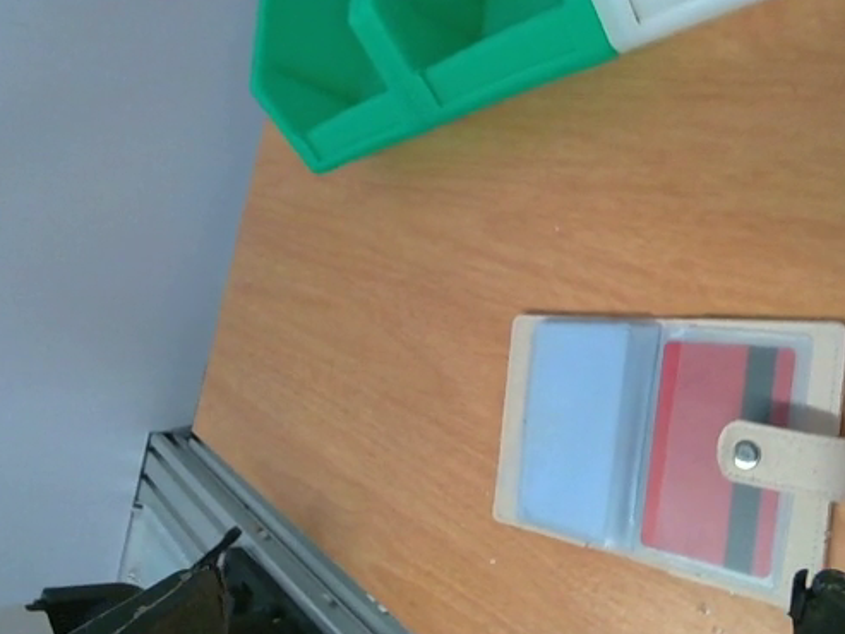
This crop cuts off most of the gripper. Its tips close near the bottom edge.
Is 9 centimetres more than the distance from the fingertips to the thin credit card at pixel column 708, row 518? No
Measure the gap from the fingertips to the card holder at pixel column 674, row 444. Answer in a sentence. I'd put it at 19.0 centimetres.
